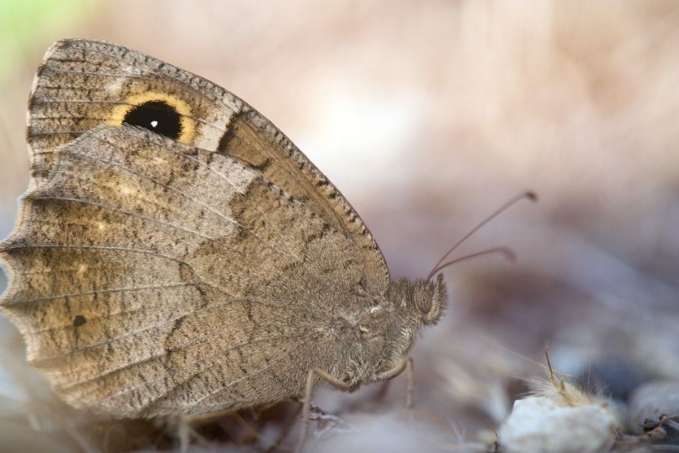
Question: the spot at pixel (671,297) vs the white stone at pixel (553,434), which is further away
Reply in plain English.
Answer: I think the spot at pixel (671,297).

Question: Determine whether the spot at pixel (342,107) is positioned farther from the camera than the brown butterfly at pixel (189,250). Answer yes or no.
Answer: yes

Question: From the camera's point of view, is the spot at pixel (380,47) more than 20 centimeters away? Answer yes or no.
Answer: no

